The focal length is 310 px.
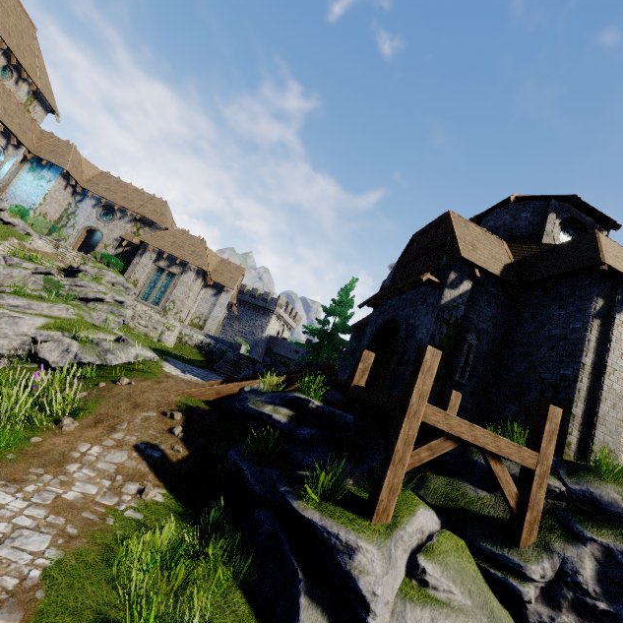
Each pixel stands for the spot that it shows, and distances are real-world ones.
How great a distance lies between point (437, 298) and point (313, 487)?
8453 millimetres

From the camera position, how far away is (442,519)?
6482 millimetres

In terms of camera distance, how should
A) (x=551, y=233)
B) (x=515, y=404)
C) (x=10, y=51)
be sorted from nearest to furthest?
(x=515, y=404), (x=551, y=233), (x=10, y=51)

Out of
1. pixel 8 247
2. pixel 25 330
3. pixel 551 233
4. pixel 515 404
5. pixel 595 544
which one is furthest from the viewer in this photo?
pixel 8 247

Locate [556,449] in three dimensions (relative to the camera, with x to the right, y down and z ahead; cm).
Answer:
(667, 375, 860)

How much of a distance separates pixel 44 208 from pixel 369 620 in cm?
3748

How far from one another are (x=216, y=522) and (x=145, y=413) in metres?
4.09

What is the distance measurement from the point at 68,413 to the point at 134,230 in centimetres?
2904

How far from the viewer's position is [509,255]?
1369cm

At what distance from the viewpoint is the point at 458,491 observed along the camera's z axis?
23.6ft

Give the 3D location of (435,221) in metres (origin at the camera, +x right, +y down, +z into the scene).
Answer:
(5.89, -4.26, 14.97)

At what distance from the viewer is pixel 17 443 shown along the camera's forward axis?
6531 millimetres

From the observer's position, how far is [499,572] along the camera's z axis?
5.69m

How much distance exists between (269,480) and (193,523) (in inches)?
63.3

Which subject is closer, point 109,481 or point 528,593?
point 528,593

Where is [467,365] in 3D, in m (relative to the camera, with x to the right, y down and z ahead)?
(5.67, 1.96, 11.44)

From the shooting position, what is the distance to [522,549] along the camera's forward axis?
19.3ft

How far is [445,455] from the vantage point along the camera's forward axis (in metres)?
8.18

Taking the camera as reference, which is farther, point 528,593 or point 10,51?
point 10,51

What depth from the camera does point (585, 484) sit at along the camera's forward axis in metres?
6.72

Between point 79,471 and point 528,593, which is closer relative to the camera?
point 528,593

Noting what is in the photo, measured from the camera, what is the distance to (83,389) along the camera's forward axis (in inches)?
355

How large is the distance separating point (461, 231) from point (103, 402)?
14144 mm
